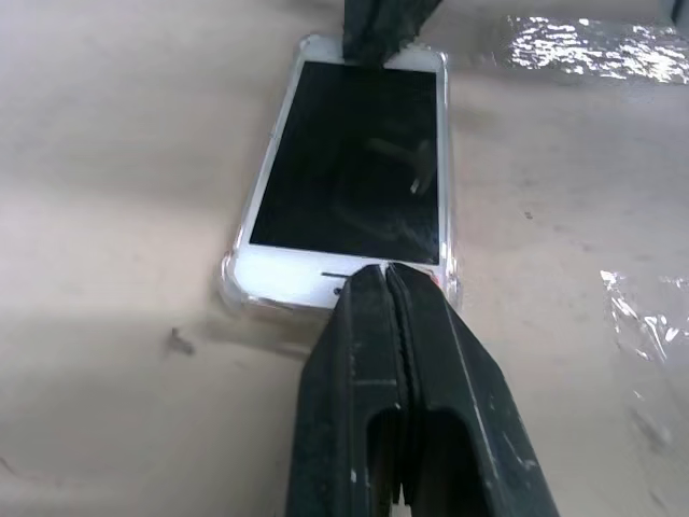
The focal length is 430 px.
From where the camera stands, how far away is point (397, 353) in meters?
0.065

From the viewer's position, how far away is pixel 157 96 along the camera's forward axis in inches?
5.58

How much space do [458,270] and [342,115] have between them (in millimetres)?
61

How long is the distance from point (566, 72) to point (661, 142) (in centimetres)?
4.2

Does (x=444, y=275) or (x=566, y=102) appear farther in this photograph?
(x=566, y=102)

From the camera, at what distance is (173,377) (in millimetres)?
90

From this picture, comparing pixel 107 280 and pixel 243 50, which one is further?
pixel 243 50

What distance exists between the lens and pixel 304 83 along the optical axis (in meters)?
0.142

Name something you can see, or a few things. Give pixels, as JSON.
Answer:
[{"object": "clear plastic phone case", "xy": [228, 281]}]

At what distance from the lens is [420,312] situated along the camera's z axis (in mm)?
74

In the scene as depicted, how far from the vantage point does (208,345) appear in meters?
0.094

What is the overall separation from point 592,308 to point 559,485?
0.042 m

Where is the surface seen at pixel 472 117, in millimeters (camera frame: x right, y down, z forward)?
(41, -46, 137)

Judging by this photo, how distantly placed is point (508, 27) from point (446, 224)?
0.110 metres

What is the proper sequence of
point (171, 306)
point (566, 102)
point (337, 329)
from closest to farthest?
point (337, 329), point (171, 306), point (566, 102)

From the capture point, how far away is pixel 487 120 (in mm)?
137

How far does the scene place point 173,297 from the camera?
0.330ft

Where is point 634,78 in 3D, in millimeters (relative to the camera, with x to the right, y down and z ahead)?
(107, -68, 155)
